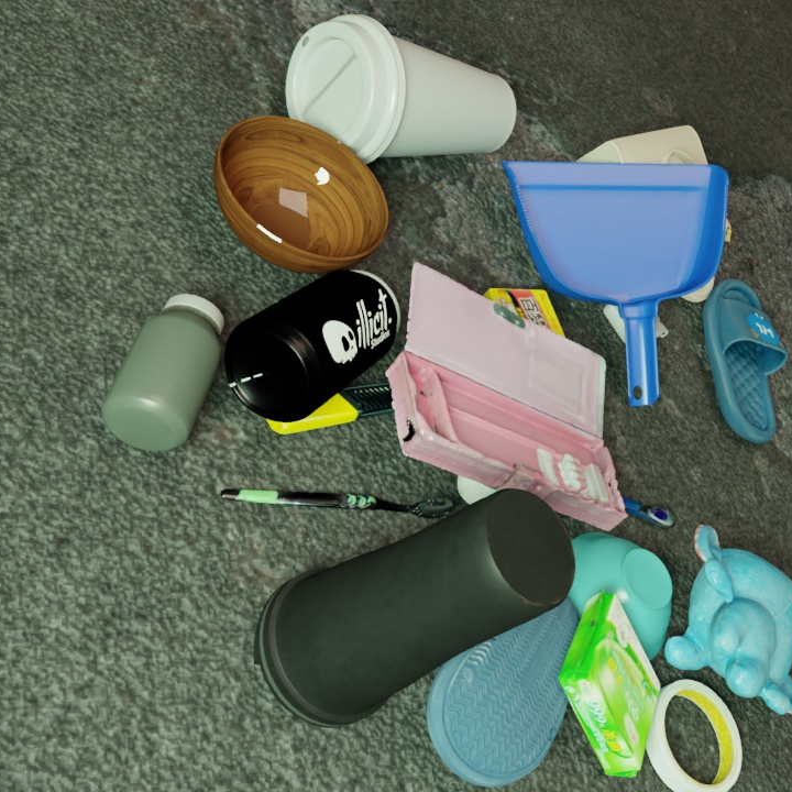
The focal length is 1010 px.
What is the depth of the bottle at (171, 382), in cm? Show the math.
Edges: (205, 299), (132, 446)
Actual size across the line of sight ≈ 11.4 cm
Size in the image = sqrt((205 - 132)^2 + (446 - 299)^2) = 164 px
Depth = focal length * actual size / size in the image = 1010 * 11.4 / 164 = 70.2 cm
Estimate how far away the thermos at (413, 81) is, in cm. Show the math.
Edges: (293, 49), (502, 145)
Actual size across the line of sight ≈ 22.1 cm
Size in the image = sqrt((502 - 293)^2 + (145 - 49)^2) = 230 px
Depth = focal length * actual size / size in the image = 1010 * 22.1 / 230 = 97.0 cm
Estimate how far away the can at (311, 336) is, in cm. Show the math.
Edges: (235, 393), (395, 295)
Actual size across the line of sight ≈ 14.2 cm
Size in the image = sqrt((395 - 235)^2 + (393 - 295)^2) = 188 px
Depth = focal length * actual size / size in the image = 1010 * 14.2 / 188 = 76.3 cm
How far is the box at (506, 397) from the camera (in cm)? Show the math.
Edges: (388, 374), (622, 495)
Actual size across the line of sight ≈ 22.0 cm
Size in the image = sqrt((622 - 388)^2 + (495 - 374)^2) = 263 px
Depth = focal length * actual size / size in the image = 1010 * 22.0 / 263 = 84.5 cm
